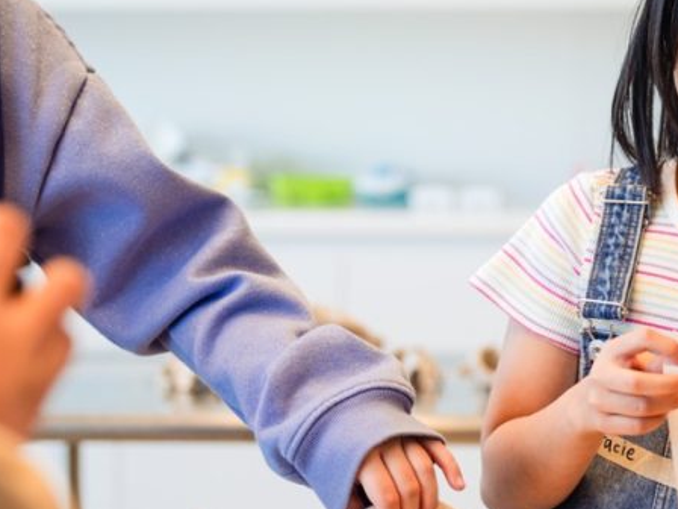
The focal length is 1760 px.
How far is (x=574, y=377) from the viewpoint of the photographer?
4.67 feet

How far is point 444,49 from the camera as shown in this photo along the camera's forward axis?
172 inches

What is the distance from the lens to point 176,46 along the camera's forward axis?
174 inches

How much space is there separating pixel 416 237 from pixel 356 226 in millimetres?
134

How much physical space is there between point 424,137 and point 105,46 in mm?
832

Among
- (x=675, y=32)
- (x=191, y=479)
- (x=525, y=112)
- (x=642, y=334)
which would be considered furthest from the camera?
(x=525, y=112)

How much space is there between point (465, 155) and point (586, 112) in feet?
1.05

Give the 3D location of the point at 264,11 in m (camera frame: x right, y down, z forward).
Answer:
(-0.18, -0.60, 4.38)

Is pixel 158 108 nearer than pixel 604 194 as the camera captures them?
No

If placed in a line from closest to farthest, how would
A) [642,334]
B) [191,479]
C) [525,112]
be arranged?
1. [642,334]
2. [191,479]
3. [525,112]

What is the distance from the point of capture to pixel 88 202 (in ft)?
4.15

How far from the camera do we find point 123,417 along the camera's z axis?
2.07 meters

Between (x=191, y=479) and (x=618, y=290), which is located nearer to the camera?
(x=618, y=290)

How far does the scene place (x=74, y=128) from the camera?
50.0 inches

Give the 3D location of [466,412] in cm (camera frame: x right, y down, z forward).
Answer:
(15, 19, 210)

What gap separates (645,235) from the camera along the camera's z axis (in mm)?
1438

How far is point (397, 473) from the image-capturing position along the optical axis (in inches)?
41.7

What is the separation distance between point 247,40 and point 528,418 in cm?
316

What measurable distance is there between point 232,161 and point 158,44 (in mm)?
356

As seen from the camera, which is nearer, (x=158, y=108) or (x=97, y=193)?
(x=97, y=193)

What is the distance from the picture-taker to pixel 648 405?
1.17 m

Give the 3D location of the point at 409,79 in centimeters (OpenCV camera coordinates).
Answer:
(18, -44, 439)

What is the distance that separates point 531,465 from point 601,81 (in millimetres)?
3113
